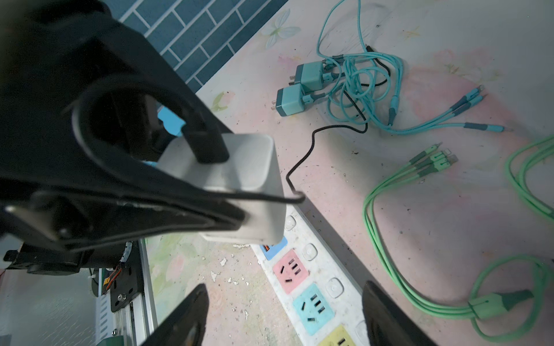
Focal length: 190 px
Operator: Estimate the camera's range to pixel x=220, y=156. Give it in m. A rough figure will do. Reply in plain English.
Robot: Depth: 0.08 m.
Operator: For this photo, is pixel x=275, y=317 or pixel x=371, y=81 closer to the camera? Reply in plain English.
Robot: Pixel x=275, y=317 sits closer.
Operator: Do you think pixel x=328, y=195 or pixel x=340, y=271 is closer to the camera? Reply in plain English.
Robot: Pixel x=340, y=271 is nearer.
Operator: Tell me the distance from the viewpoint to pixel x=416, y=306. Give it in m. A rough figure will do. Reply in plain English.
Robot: Roughly 0.19 m from the viewpoint.
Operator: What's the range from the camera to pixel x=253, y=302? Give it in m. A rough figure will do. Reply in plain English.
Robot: Pixel x=253, y=302 sits about 0.26 m away.
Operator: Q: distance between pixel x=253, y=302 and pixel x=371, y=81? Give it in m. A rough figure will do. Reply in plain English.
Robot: It's about 0.35 m.
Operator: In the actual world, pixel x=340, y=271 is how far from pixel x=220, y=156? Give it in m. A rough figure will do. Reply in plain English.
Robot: Roughly 0.18 m in a straight line.
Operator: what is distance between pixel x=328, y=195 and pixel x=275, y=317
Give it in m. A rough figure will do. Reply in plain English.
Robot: Best guess: 0.16 m.
